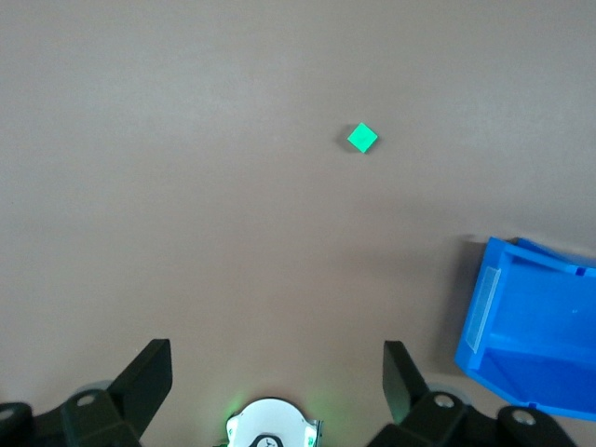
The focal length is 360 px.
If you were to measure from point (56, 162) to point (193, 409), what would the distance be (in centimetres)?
56.5

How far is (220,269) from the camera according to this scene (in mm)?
691

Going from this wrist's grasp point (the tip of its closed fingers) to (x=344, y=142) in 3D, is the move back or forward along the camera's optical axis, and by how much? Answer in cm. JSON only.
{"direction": "forward", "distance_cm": 46.3}

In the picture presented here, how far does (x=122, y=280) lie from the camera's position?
709 mm

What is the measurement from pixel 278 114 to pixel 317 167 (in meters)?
0.113

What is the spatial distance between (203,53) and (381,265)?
487 millimetres

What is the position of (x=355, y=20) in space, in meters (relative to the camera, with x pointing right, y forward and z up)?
(0.089, 0.584, 0.338)

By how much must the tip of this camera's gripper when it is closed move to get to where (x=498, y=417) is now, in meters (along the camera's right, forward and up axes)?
(0.065, -0.065, 0.009)

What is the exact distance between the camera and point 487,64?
58.6 cm

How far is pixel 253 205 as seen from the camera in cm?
66.0

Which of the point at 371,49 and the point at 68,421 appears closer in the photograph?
the point at 68,421

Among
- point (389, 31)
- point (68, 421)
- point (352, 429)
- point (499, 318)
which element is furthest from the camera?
point (352, 429)

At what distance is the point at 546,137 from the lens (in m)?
0.605

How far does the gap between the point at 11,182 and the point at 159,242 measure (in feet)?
0.991

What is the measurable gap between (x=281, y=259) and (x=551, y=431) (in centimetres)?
59.7

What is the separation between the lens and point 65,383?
77.0 centimetres

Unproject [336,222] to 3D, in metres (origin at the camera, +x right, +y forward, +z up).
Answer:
(0.065, 0.659, 0.010)

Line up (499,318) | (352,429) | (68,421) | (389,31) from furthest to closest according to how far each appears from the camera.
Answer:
(352,429) → (499,318) → (389,31) → (68,421)

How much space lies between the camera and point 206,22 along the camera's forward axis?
0.598 metres

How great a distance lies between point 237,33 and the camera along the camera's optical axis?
1.964ft

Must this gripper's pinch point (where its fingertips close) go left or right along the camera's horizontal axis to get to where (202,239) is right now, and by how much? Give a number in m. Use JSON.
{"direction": "left", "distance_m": 0.175}

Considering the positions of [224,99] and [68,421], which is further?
[224,99]

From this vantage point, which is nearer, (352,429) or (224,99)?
(224,99)

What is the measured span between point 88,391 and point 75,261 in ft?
2.328

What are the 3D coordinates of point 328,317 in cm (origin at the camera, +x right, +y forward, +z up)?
(5.3, 69.9, -17.4)

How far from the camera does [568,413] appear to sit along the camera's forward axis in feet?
1.808

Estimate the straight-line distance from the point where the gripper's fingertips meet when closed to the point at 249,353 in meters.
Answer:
0.602
